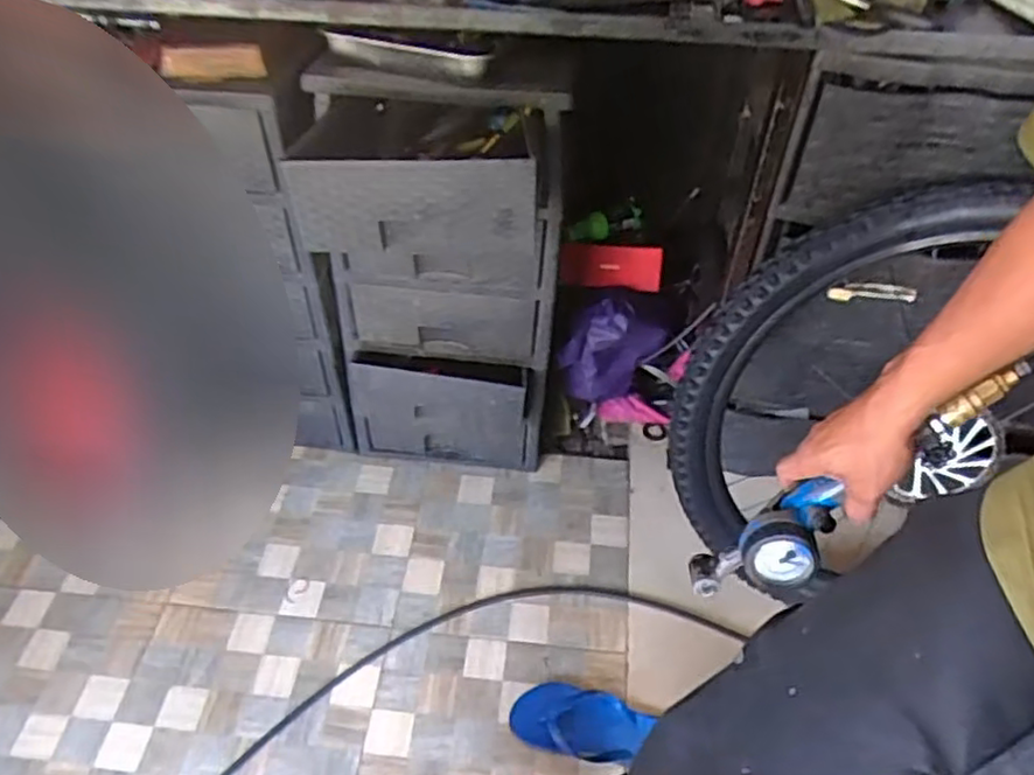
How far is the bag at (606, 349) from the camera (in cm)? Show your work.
Opposite edges: (634, 304), (570, 395)
True size ≈ 20.8 cm
Size in pixels = sqrt((634 - 570)^2 + (395 - 304)^2) = 111 px
Focal length ≈ 750 px
Distance = focal length * true size / size in pixels = 750 * 20.8 / 111 = 140.5 cm
